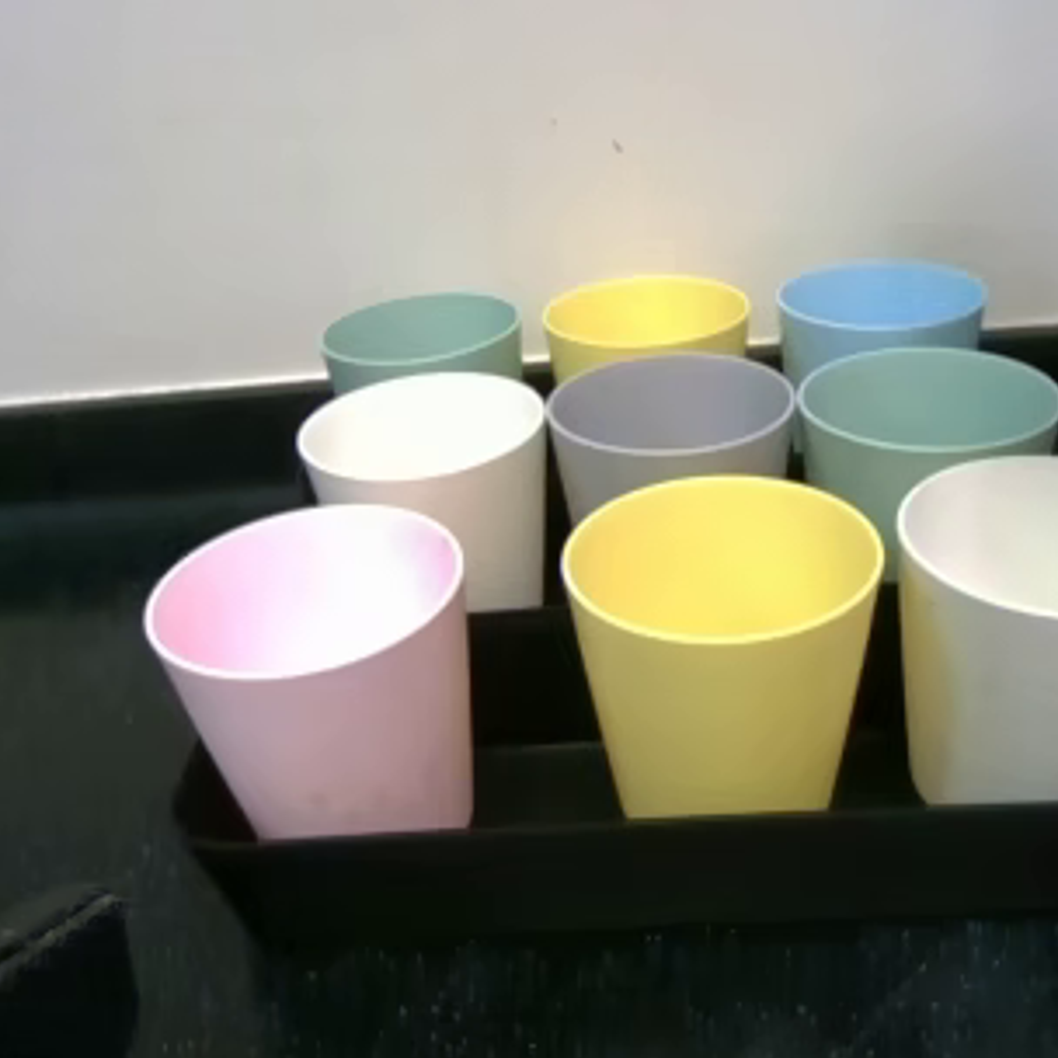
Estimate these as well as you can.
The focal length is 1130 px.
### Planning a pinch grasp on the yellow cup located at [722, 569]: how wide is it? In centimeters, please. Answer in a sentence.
Measured across, the yellow cup located at [722, 569] comes to 6.8 cm.

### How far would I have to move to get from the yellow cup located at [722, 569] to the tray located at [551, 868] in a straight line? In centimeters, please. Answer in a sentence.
The actual distance between the yellow cup located at [722, 569] and the tray located at [551, 868] is close to 9.6 cm.

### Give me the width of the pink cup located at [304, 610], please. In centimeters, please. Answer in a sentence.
The breadth of the pink cup located at [304, 610] is about 7.1 cm.

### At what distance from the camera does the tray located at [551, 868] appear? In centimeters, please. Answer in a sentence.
The depth at the tray located at [551, 868] is 28.3 cm.

